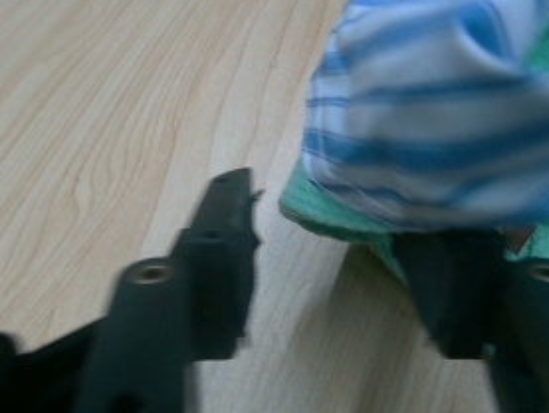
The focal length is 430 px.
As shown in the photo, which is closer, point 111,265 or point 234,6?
point 111,265

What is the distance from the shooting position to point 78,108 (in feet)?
0.638

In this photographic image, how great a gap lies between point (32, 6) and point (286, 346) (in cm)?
24.1

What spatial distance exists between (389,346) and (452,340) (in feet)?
0.146

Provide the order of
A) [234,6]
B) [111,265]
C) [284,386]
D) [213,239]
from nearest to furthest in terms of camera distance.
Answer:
[213,239]
[284,386]
[111,265]
[234,6]

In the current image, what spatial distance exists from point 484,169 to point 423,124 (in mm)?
11

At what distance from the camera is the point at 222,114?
0.563 ft

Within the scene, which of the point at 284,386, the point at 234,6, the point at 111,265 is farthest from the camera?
the point at 234,6

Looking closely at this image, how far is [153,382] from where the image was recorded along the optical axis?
52mm

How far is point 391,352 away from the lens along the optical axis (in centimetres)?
11.4

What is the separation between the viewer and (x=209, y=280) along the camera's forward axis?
7.5cm

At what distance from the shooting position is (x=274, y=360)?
120 millimetres

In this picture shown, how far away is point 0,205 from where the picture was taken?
17.6 cm

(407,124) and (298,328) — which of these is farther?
(298,328)

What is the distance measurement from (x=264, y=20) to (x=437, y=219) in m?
0.151

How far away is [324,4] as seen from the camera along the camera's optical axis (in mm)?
188

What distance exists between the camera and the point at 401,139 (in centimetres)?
6.7

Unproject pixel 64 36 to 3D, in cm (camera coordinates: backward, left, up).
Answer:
(-22.5, 10.7, 8.7)

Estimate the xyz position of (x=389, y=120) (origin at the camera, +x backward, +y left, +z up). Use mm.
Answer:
(-67, -18, 13)

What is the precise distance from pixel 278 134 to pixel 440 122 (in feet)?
0.335

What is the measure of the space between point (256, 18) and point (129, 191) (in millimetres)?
97

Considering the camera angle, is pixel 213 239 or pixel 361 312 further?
pixel 361 312

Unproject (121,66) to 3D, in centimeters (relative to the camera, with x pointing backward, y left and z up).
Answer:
(-20.2, 7.0, 6.4)
